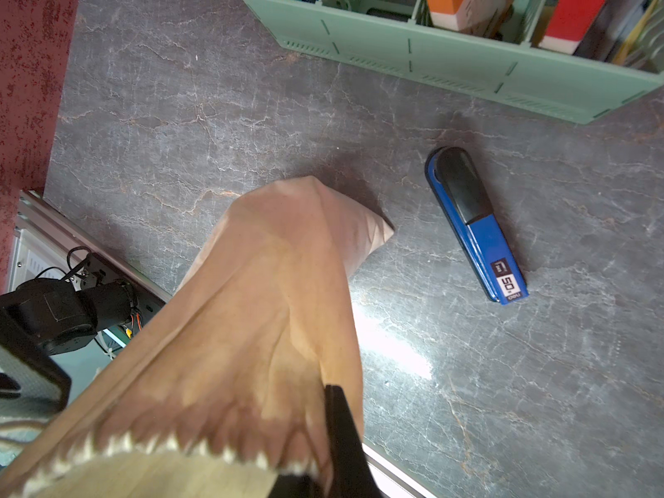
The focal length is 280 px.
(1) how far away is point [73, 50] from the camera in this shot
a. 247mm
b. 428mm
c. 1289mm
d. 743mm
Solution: b. 428mm
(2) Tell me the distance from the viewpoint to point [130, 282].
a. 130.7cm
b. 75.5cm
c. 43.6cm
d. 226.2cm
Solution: c. 43.6cm
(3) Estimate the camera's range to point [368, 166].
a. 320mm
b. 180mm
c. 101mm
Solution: a. 320mm
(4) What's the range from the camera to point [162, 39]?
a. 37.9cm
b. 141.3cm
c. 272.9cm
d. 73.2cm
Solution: a. 37.9cm
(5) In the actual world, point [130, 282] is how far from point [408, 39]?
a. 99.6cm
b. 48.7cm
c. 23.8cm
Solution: b. 48.7cm
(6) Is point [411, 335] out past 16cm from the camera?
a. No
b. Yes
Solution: b. Yes
